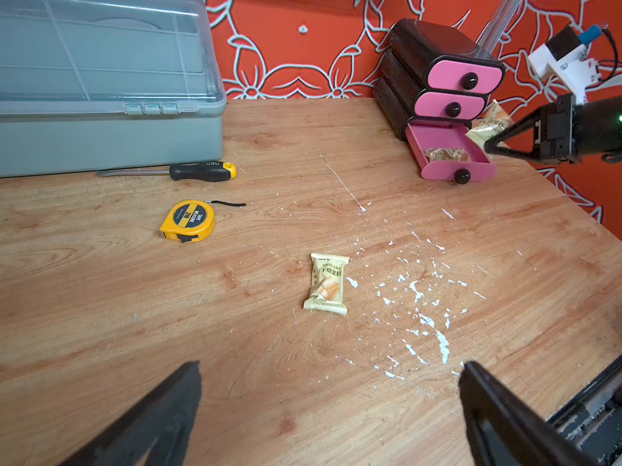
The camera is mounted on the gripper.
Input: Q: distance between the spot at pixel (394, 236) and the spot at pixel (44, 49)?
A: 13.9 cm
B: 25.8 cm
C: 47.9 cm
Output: C
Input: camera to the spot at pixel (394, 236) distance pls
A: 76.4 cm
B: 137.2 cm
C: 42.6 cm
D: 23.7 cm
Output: C
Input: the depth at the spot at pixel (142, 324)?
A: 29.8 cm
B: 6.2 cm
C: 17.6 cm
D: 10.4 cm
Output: A
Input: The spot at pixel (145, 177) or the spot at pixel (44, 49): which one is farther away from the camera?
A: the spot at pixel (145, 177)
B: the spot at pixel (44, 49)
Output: A
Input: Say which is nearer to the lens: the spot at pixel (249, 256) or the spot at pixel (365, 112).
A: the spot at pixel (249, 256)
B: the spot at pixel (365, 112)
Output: A
